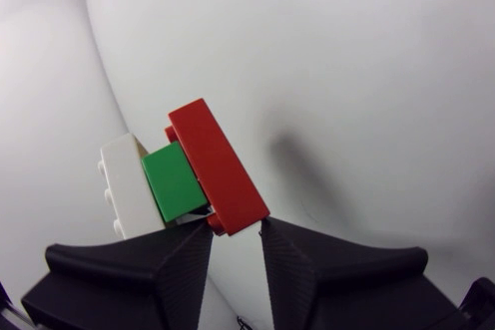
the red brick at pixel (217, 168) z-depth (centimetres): 9.9
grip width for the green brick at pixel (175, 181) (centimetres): 2.1
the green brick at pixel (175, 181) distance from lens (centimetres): 9.7
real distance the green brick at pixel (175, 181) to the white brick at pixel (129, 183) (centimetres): 2.2
